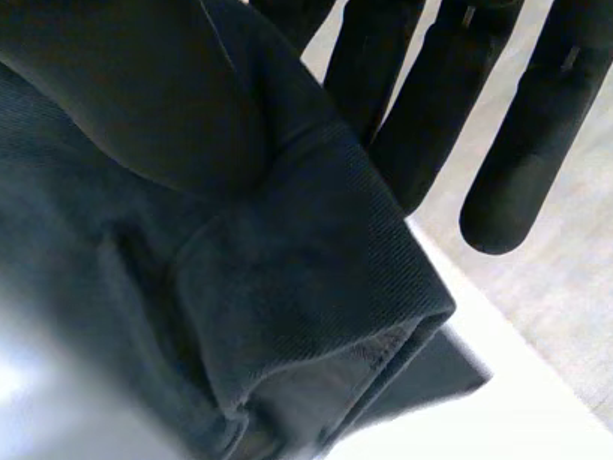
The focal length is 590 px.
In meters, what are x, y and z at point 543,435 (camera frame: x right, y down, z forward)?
(0.177, 0.154, 0.436)

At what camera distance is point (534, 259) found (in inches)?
22.33

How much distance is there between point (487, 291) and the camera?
1.942ft

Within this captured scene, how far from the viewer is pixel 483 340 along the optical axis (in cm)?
50.1

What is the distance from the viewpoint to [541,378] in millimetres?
529

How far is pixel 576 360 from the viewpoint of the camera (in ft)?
1.828

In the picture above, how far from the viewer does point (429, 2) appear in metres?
0.598

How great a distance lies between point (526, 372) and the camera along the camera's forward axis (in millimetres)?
517

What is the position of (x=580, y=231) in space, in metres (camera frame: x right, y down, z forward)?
(0.255, 0.002, 0.544)

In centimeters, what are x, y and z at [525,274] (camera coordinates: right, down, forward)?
(21.4, 4.4, 57.3)

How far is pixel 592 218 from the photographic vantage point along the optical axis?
538 mm

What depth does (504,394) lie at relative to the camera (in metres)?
0.444
